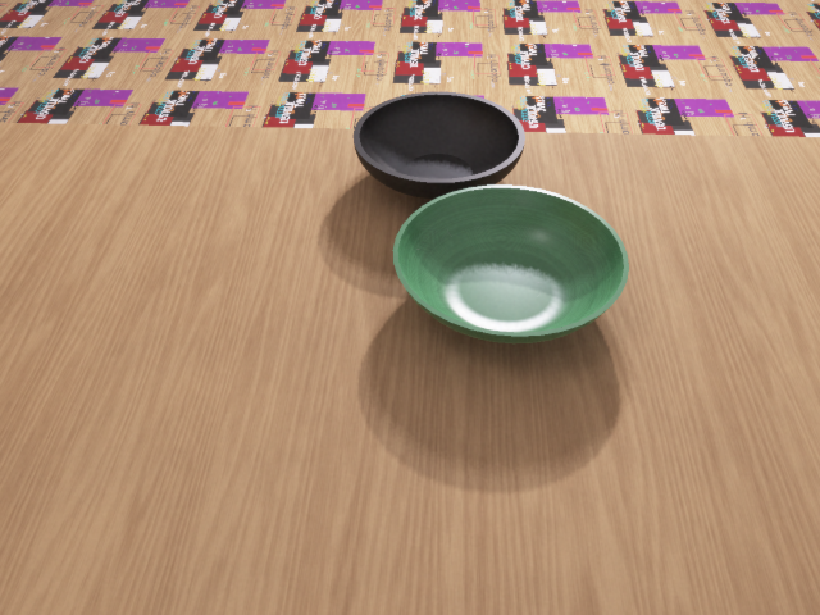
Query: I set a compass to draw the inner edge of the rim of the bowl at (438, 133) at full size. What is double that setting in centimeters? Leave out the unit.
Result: 11.2
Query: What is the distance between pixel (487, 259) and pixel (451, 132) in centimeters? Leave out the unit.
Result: 14.2
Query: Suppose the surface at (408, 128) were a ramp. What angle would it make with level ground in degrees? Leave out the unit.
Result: 41
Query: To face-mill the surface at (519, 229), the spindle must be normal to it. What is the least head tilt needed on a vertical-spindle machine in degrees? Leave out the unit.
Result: 37
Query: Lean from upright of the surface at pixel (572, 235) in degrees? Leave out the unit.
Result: 43
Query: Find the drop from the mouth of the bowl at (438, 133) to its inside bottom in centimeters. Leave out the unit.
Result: 3.2
